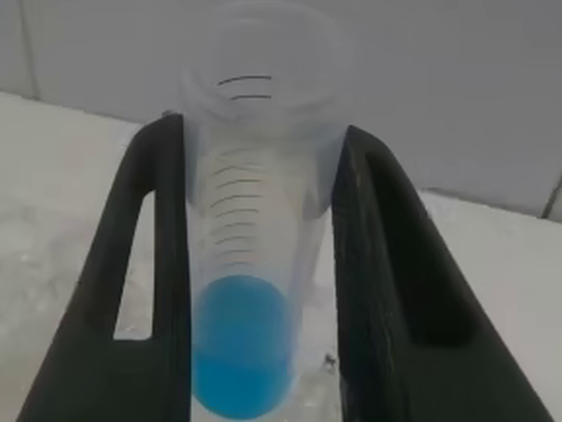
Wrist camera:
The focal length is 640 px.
**How far is it from point <221, 231> over to the blue tube at <252, 262>? No need to be exact.**
~1 centimetre

**Please compute the straight-line distance between point <94, 149> and point <244, 243>. No need to be exact.**
~38 centimetres

**Which is nearer to the camera, would you say: point <363, 159> or point <79, 258>?**
Point <363, 159>

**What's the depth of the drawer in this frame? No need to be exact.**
Drawer not visible

